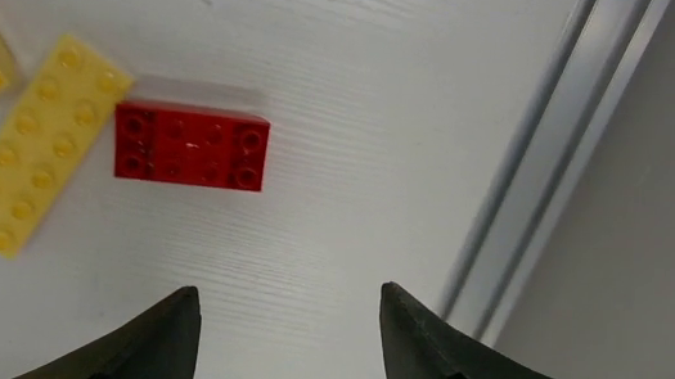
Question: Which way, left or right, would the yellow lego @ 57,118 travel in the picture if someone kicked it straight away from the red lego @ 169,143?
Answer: left

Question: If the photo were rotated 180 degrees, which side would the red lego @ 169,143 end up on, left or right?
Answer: right

